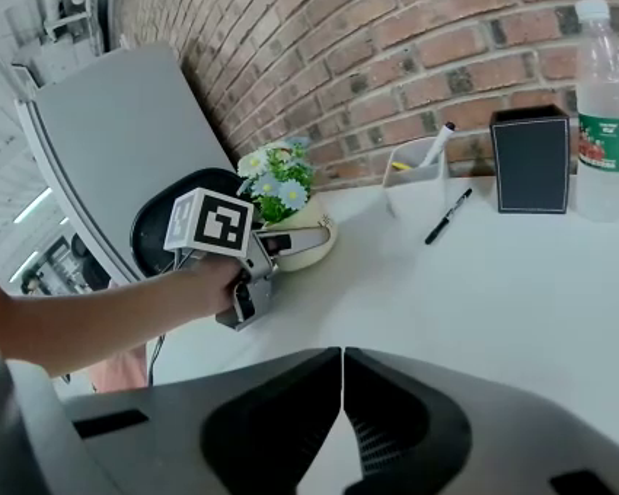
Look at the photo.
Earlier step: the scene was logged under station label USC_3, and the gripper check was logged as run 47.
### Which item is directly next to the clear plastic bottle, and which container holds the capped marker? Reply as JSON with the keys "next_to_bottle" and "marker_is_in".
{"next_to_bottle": "black box-shaped container", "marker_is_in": "white pen holder"}

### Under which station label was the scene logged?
The scene was logged under station label USC_3.

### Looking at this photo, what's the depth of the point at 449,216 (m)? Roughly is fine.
around 0.26 meters

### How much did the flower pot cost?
Can't tell from the photo.

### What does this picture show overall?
A hand-held gripper with a patterned marker cube reaches for a pot of flowers on a white table, with pen holders, a bottle and a brick wall nearby, seen from another gripper.

